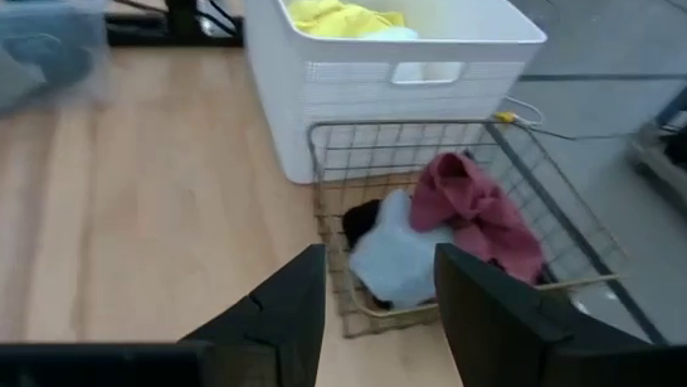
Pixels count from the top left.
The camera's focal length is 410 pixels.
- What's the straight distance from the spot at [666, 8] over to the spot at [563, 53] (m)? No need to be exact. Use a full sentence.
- The real-world distance between the spot at [666, 8] and the spot at [563, 53] is approximately 2.2 m.
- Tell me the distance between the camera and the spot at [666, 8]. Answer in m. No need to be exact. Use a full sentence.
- The distance between the lens and the spot at [666, 8] is 4.1 m.
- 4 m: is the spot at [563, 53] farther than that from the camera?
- No.
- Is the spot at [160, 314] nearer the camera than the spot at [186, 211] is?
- Yes.
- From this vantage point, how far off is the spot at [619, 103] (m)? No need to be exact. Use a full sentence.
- Along the camera's viewing axis, the spot at [619, 103] is 2.7 m out.
